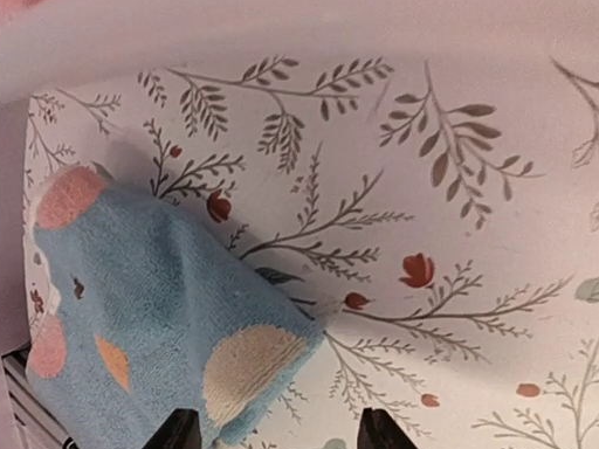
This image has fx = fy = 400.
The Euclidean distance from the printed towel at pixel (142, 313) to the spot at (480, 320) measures 0.122m.
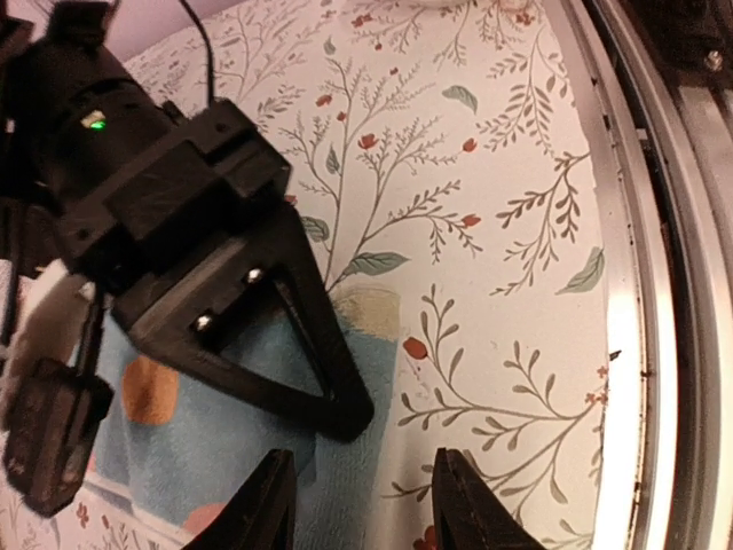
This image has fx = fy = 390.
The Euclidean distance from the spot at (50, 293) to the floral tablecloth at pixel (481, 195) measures 0.171m.
